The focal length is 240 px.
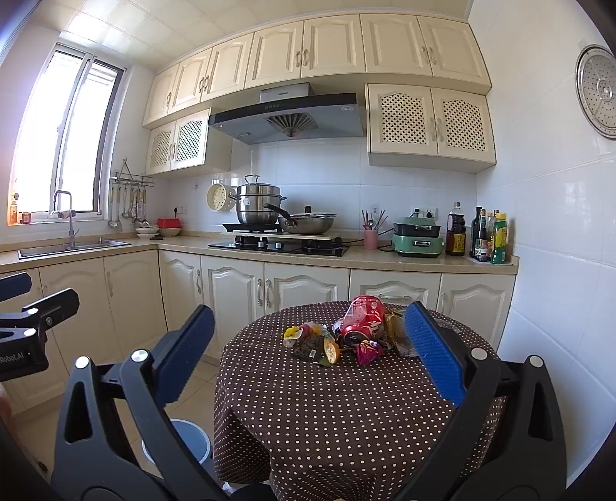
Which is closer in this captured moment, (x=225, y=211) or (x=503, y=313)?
(x=503, y=313)

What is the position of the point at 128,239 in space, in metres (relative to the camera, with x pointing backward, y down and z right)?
(-1.486, 0.008, -1.430)

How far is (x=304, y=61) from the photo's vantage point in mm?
1123

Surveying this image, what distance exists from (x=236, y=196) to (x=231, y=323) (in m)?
0.756

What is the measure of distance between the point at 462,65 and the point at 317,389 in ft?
5.227

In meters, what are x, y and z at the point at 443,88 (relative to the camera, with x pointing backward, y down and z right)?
(-1.012, -0.871, 0.778)

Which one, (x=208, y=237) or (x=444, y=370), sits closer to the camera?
(x=444, y=370)

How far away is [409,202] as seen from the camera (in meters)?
1.429

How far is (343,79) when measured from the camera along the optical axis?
1132 mm

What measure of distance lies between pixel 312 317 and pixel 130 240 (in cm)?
161.6

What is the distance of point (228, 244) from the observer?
1.365 meters

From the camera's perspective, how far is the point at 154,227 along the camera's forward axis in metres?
1.689

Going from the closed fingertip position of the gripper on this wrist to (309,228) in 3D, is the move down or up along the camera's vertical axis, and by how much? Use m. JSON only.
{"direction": "up", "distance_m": 0.088}

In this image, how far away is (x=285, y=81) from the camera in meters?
1.183

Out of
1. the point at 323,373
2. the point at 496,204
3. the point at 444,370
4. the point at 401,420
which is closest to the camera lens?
the point at 444,370

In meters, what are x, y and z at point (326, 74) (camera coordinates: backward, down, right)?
(-1.098, -0.909, 0.095)

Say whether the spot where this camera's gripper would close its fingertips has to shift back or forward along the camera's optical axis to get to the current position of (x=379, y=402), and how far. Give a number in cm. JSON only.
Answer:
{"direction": "forward", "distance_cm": 14.2}

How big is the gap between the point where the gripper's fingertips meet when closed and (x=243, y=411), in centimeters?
25.3

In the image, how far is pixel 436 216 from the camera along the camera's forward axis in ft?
4.538

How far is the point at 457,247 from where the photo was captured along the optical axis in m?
1.095

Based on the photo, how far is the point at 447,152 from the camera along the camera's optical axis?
1.063 metres

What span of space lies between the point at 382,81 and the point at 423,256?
3.251 ft

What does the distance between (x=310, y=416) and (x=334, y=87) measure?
4.945ft

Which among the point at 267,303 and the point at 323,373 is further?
the point at 267,303

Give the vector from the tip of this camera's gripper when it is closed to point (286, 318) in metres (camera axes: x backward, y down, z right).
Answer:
(-0.451, 0.169, -0.060)

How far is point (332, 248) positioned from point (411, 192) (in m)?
0.651

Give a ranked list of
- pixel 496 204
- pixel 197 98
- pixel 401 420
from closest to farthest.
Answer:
pixel 401 420 → pixel 496 204 → pixel 197 98
